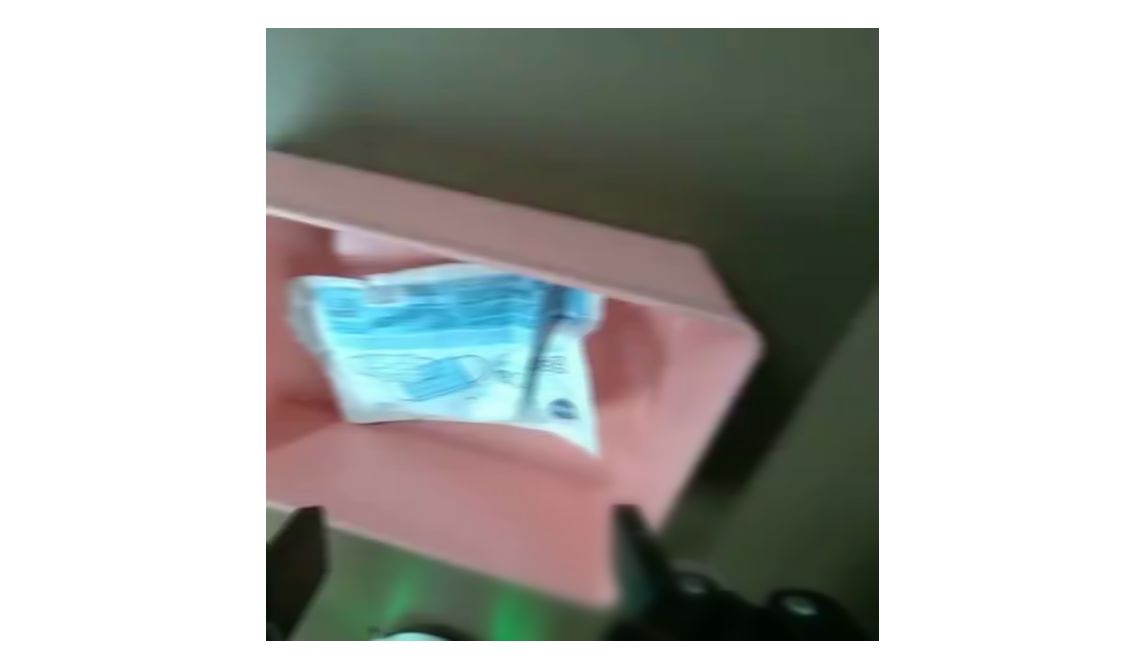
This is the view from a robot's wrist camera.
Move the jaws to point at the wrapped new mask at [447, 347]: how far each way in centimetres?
2.9cm left; 2.4cm up

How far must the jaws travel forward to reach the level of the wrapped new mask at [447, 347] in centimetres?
about 19.5cm

